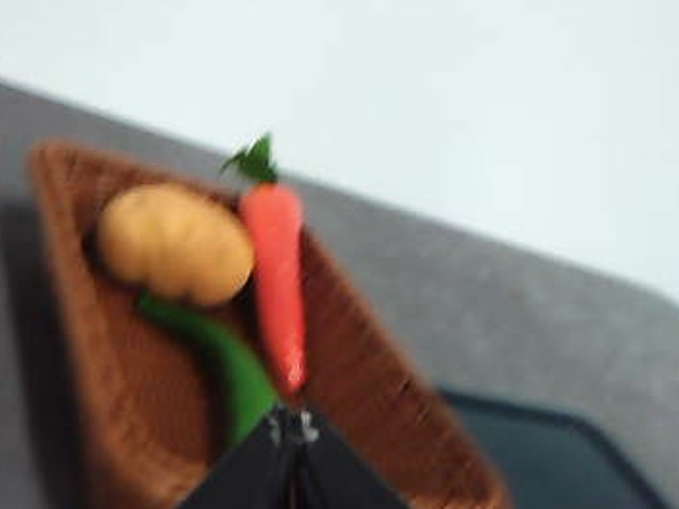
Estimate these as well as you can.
Prompt: How long is the yellow-orange fruit (metres)? A rough figure will do.
Response: 0.09 meters

Prompt: what's the real distance the brown wicker basket at (376,394) to the dark-green pepper at (223,360)
Report lengths in metres. A rough figure will do.
Response: 0.08 meters

Prompt: How wide should I open the fingers to get around the yellow-orange fruit (metres)? A rough figure will do.
Response: 0.07 meters

